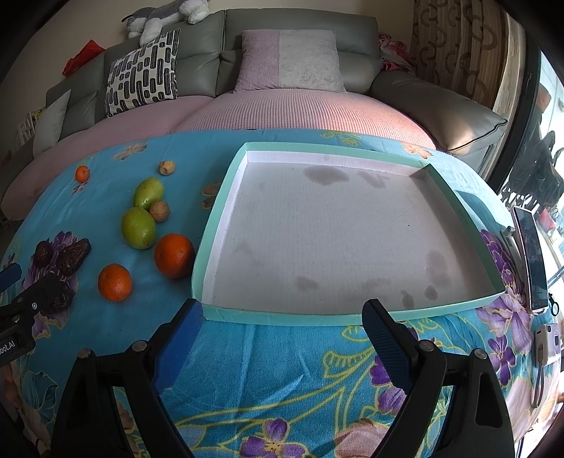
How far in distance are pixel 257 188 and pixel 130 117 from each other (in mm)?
707

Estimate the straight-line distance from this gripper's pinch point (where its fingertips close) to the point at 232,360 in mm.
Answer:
58

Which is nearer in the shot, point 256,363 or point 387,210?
point 256,363

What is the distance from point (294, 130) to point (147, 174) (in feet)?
0.907

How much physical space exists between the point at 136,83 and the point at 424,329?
1119 millimetres

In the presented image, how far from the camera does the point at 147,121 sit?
50.1 centimetres

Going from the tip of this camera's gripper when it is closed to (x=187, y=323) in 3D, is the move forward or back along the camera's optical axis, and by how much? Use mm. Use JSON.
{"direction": "back", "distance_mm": 41}

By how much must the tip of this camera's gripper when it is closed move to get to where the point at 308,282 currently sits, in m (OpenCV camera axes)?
(0.021, -0.004, 0.044)

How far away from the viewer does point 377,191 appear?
25.7 centimetres

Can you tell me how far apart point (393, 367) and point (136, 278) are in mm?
211

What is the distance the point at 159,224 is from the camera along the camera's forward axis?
0.217 m

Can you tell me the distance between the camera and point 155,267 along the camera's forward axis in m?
0.181

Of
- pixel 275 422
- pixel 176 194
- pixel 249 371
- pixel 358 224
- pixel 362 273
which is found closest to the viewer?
pixel 275 422

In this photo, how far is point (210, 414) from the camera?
0.343 ft

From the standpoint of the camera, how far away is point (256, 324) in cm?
15.2

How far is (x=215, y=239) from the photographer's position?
0.602 ft

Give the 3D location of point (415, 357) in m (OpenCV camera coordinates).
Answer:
(0.050, 0.042, 0.060)

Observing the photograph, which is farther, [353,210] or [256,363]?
[353,210]

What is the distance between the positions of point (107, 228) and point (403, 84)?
1008mm

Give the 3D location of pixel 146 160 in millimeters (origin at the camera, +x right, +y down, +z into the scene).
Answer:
(-244, -150, 317)

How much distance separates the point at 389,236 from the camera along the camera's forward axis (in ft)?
0.676

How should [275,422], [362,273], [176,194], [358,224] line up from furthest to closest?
[176,194]
[358,224]
[362,273]
[275,422]

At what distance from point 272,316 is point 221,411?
7.7cm

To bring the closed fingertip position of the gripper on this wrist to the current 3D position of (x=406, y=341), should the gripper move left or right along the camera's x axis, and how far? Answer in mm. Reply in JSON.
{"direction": "right", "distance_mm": 49}

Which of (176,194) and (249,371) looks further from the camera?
(176,194)

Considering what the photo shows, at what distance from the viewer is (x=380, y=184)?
10.53 inches

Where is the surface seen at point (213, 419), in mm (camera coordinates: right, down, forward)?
(-45, 117, 103)
